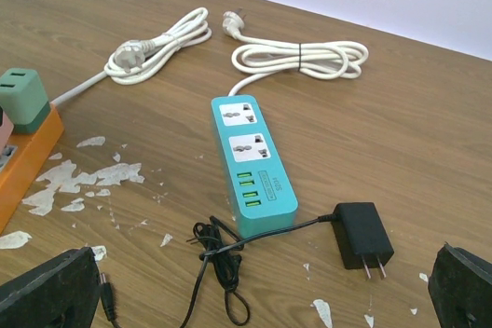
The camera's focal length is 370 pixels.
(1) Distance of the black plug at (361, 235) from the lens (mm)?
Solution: 287 mm
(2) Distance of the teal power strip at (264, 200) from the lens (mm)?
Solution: 298 mm
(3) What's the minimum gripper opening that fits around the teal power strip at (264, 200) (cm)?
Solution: 5.2 cm
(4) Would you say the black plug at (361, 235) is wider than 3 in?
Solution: no
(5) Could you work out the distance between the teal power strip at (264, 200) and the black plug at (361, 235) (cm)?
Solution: 8.1 cm
